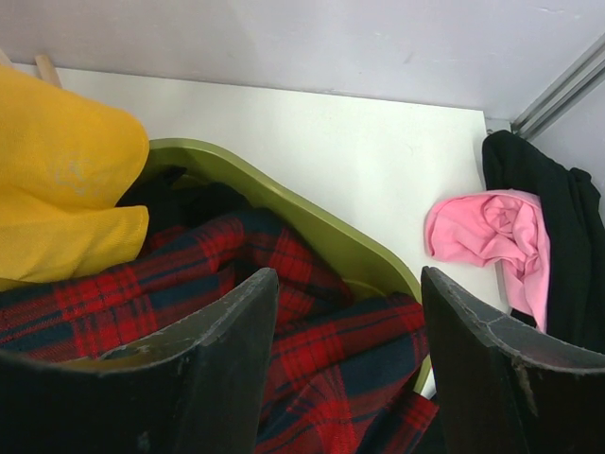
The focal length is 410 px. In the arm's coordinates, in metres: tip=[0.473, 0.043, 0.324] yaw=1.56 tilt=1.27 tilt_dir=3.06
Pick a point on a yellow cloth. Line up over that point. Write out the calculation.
Yellow cloth: at (52, 148)
Where the gripper would land: (309, 325)
Gap right in the picture ≈ -0.134 m
Gap up in the picture ≈ 0.068 m
Picture right, in the arm's axes = (cos(yaw), sin(yaw)) = (cos(1.56), sin(1.56)) = (0.011, 1.000)
Picture up, in the arm's axes = (-sin(yaw), cos(yaw)) = (-1.000, 0.011)
Move = gap right × picture right + gap up × picture up = -0.134 × (0.011, 1.000) + 0.068 × (-1.000, 0.011) = (-0.069, -0.133) m
New position = tip + move = (0.473, 0.043) + (-0.069, -0.133) = (0.404, -0.090) m
Length of the move = √((-0.069)² + (-0.133)²) = 0.150 m
Lined up to begin with (within 0.02 m)? 0.150 ≥ 0.02, so no
